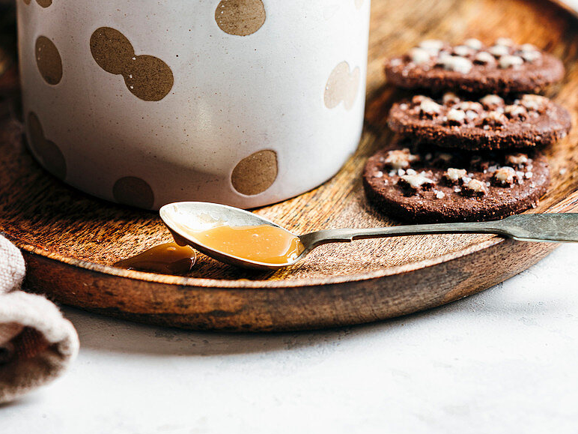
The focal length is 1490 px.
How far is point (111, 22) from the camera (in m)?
0.375
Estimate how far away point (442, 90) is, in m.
0.432
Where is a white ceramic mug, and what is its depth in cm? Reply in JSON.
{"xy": [180, 43], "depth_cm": 37.2}
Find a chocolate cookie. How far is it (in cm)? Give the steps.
Location: (454, 184)
Opposite edges: (364, 184), (547, 185)
Apparent span = √((547 − 364)² + (185 − 184)²) = 183 px
True span ≈ 4.9 cm
Distance from the camera = focal length × true span / apparent span = 1490 × 4.9 / 183 = 39.9 cm
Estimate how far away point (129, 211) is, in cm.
40.0
